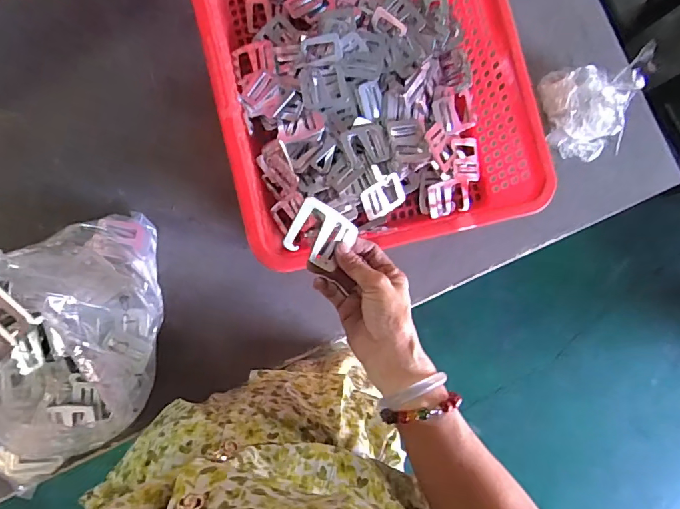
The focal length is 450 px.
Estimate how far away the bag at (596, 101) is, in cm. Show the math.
Edge pixels: (540, 105), (655, 69)
True size ≈ 16.4 cm
Apparent size = √((655 − 540)² + (105 − 69)²) = 121 px
Depth = focal length × true size / apparent size = 450 × 16.4 / 121 = 61.0 cm
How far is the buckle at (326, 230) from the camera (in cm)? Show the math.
Edge pixels: (296, 214), (353, 245)
True size ≈ 6.0 cm
Apparent size = √((353 − 296)² + (245 − 214)²) = 65 px
Depth = focal length × true size / apparent size = 450 × 6.0 / 65 = 41.5 cm
